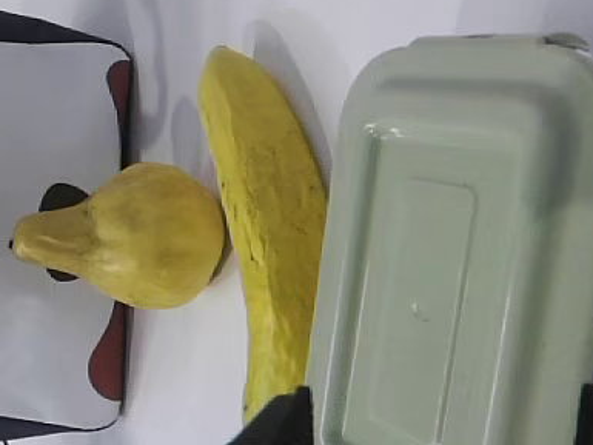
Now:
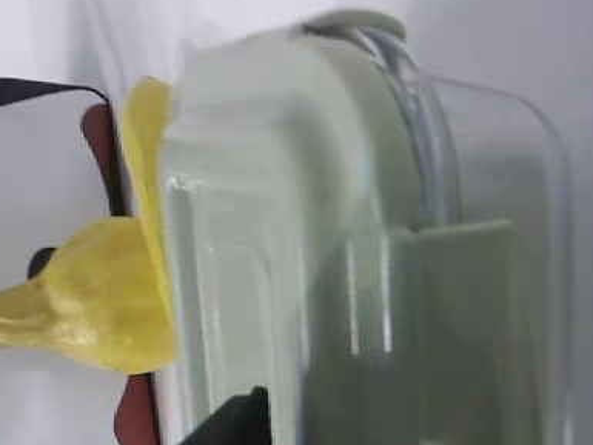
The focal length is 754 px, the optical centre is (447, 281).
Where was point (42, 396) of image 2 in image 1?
[29, 323]
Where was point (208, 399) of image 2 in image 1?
[353, 301]
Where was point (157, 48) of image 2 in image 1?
[219, 23]
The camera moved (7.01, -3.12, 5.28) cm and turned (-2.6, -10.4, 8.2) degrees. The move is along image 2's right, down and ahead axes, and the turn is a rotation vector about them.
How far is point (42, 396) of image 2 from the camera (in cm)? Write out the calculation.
Same point in image 1: (29, 323)
Lens distortion: small
Corrected for the turn = (29, 323) rotated by (2.6, 10.4, -8.2) degrees = (201, 332)
Parallax in x = 201 - 42 = 159 px
Pixels from centre = 201 - 447 = -246 px
Depth = (focal length · move right - pixels from centre · move ahead) / parallax = (754 · 7.01 - (-246) · 5.28) / 159 = (5285.54 - (-1298.88)) / 159 = 6584.42 / 159 = 41.4 cm
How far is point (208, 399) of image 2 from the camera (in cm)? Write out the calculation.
Same point in image 1: (353, 301)
Lens distortion: small
Corrected for the turn = (353, 301) rotated by (2.6, 10.4, -8.2) degrees = (491, 270)
Parallax in x = 491 - 208 = 283 px
Pixels from centre = 491 - 447 = 44 px
Depth = (focal length · move right - pixels from centre · move ahead) / parallax = (754 · 7.01 - 44 · 5.28) / 283 = (5285.54 - 232.32) / 283 = 5053.22 / 283 = 17.9 cm
